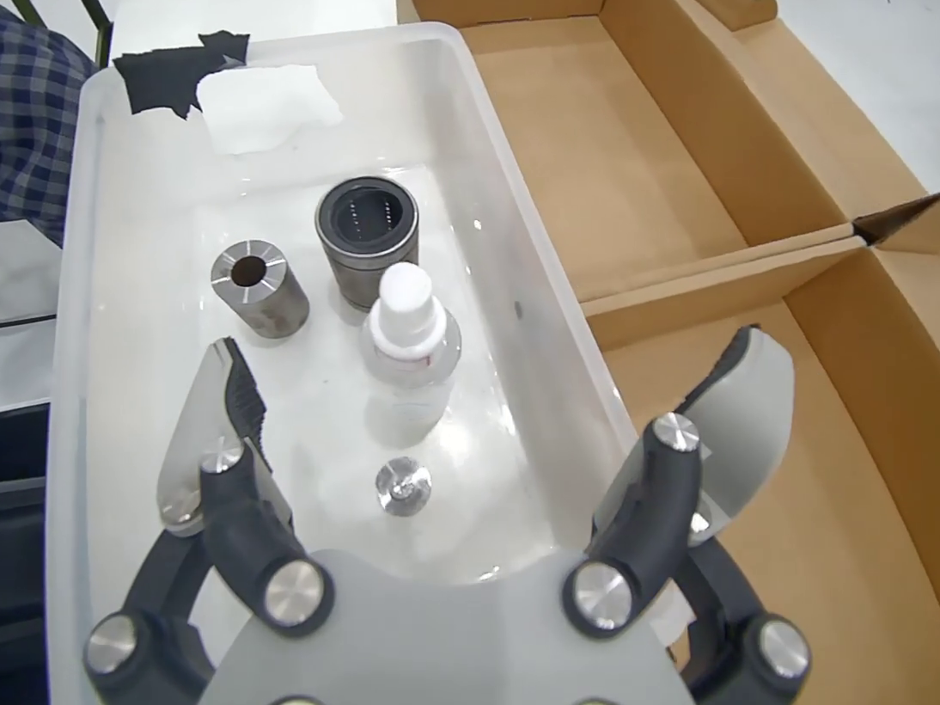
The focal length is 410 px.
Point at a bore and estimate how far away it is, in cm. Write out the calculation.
Location: (260, 290)
Endpoints: (225, 248), (300, 327)
Size in pixels = √((300 − 225)² + (327 − 248)²) = 109 px
Actual size ≈ 5.9 cm
Depth = focal length × actual size ÷ size in pixels = 410 × 5.9 ÷ 109 = 22.2 cm
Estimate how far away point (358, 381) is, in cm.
24.5
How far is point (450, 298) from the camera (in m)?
0.271
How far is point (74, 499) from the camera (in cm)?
13.3
